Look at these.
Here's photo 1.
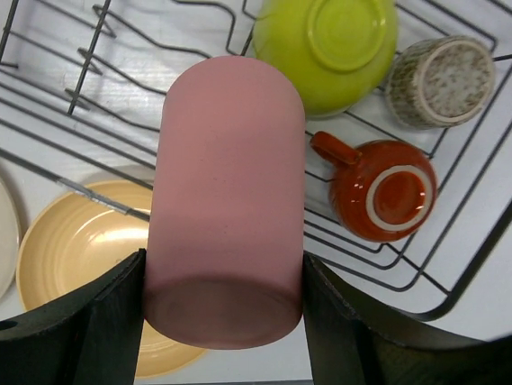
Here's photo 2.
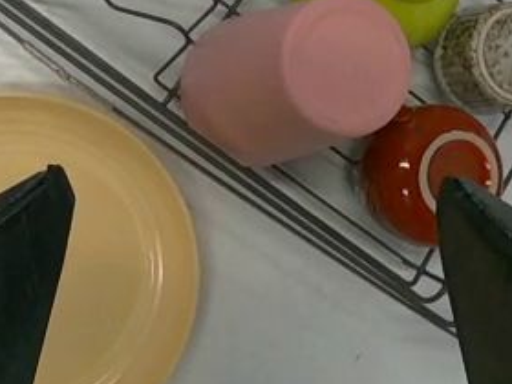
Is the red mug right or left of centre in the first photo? right
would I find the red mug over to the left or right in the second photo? right
